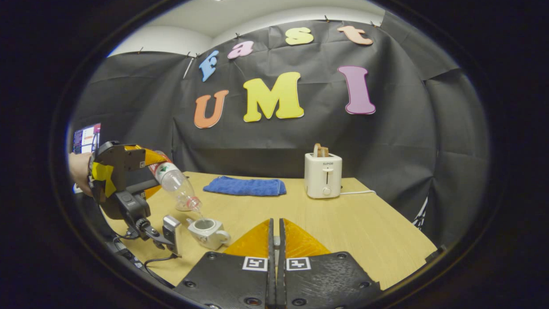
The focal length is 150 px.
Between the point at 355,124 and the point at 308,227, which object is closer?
the point at 308,227

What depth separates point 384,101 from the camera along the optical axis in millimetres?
543

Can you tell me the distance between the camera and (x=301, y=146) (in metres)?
0.76

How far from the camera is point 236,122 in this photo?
91.5 cm

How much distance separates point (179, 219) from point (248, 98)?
840 mm

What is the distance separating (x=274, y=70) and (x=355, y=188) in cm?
89.4

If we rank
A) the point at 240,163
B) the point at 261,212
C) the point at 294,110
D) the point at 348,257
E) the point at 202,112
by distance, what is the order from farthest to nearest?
the point at 202,112 > the point at 240,163 > the point at 294,110 > the point at 261,212 > the point at 348,257

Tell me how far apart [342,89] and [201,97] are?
1103 mm

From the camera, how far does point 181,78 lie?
1.20 m

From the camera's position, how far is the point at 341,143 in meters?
0.69

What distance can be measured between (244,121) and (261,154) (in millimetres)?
271

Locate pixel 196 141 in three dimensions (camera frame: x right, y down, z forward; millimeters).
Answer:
(-629, -132, 1060)

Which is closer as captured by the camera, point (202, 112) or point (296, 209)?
point (296, 209)

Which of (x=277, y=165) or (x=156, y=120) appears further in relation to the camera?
(x=156, y=120)

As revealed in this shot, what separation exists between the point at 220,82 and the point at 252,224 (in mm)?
1177

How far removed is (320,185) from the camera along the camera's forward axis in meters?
0.49

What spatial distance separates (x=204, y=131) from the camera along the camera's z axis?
1.04m

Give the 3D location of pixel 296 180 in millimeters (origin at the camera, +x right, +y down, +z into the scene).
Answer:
(120, 158, 784)

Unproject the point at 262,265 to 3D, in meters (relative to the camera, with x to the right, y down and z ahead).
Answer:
(-0.007, 0.070, 0.059)

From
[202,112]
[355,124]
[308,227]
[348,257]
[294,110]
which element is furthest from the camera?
[202,112]

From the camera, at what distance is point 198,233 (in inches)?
7.63

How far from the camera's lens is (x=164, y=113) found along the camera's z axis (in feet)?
3.62

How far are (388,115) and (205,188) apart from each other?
0.98 metres
